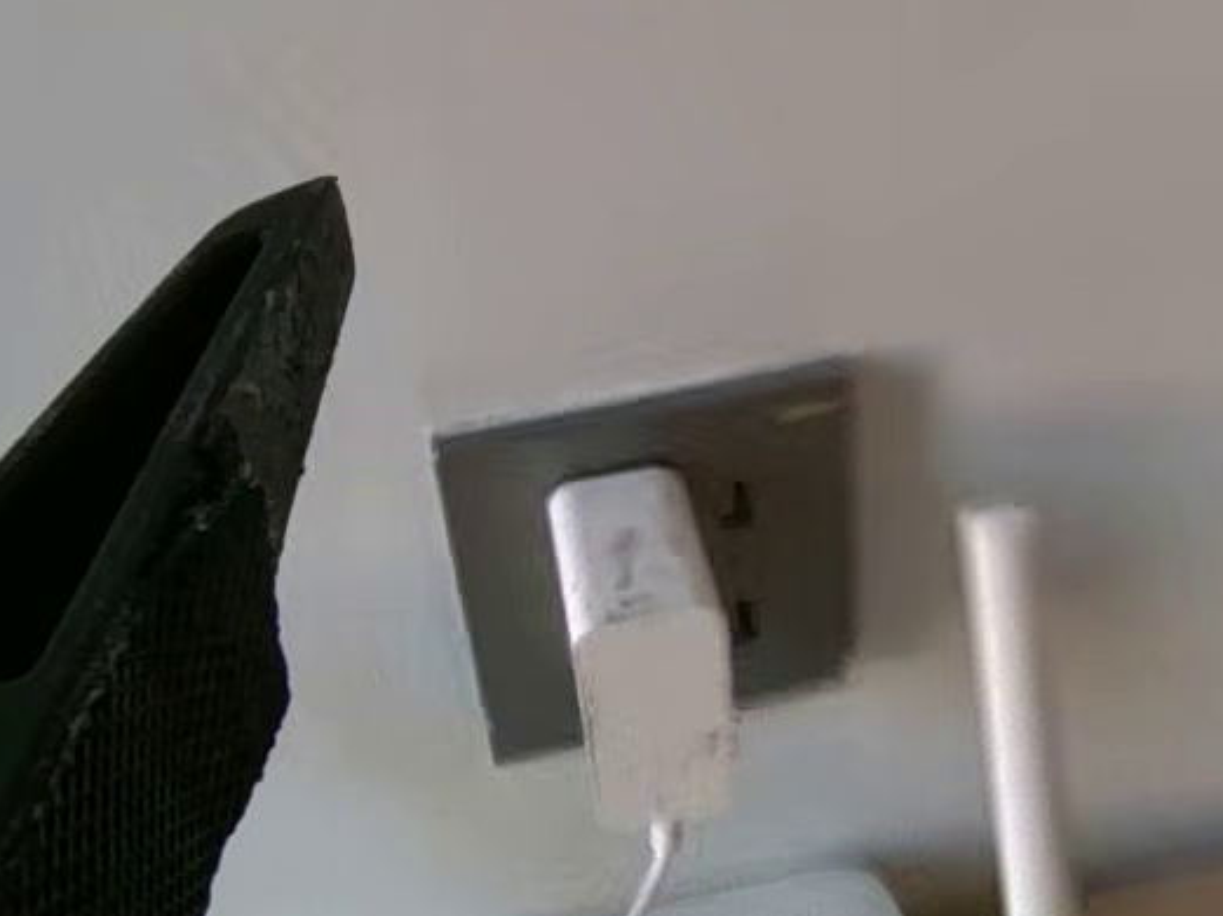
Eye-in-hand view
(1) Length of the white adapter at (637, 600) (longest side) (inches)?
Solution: 2.9 inches
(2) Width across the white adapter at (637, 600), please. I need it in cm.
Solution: 3.1 centimeters
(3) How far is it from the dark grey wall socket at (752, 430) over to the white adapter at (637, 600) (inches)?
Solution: 1.8 inches
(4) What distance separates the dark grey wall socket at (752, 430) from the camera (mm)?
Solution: 323 millimeters
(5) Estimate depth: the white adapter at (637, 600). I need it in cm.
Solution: 29.6 centimeters
